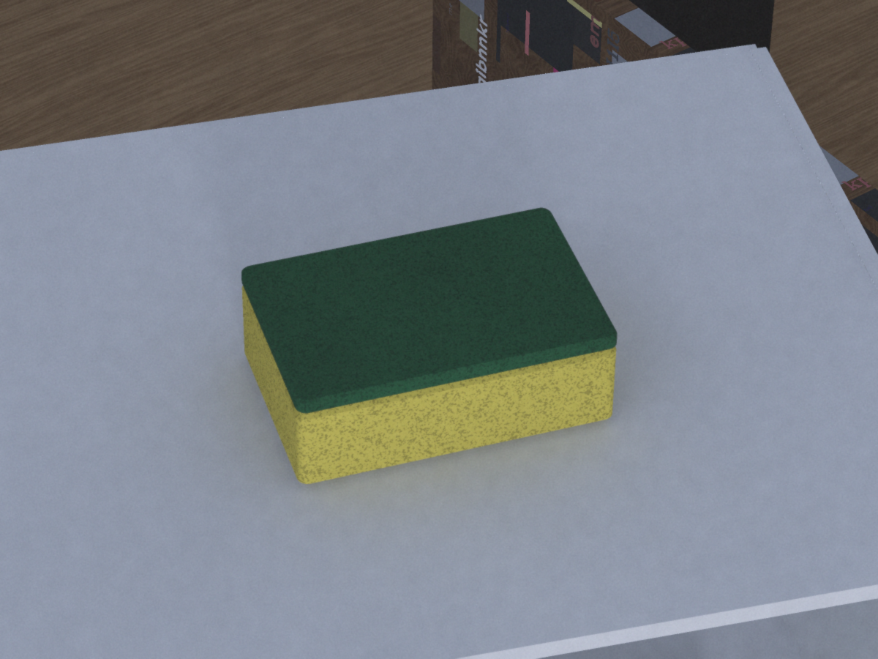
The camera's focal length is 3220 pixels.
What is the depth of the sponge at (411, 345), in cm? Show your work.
Physical size ≈ 12.2 cm
Opposite edges: (256, 379), (601, 304)
Size in the image = √((601 − 256)² + (379 − 304)²) = 353 px
Depth = focal length × physical size / size in the image = 3220 × 12.2 / 353 = 111.3 cm
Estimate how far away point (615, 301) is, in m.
1.164
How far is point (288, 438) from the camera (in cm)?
109.1
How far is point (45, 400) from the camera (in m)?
1.122
